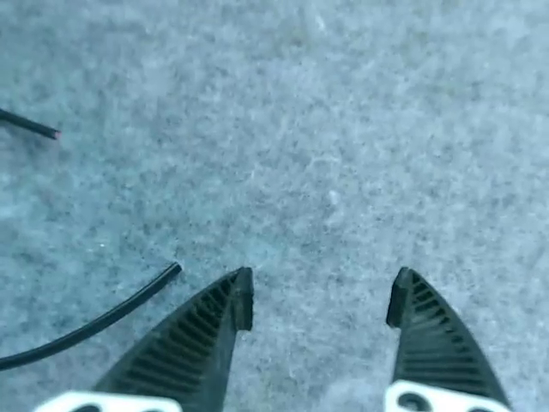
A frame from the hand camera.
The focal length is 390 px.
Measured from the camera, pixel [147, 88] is 5.5in away.
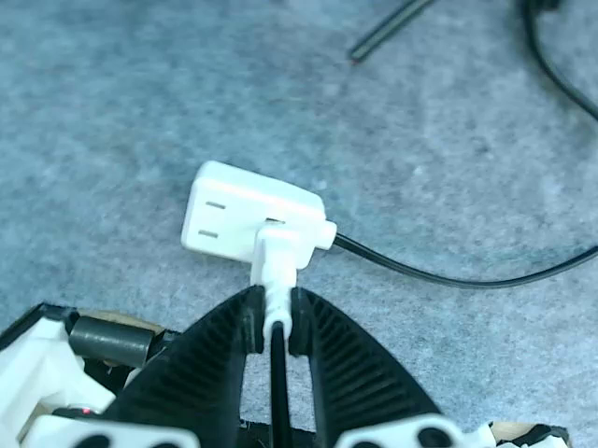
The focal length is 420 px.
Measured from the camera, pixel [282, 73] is 5.6in away.
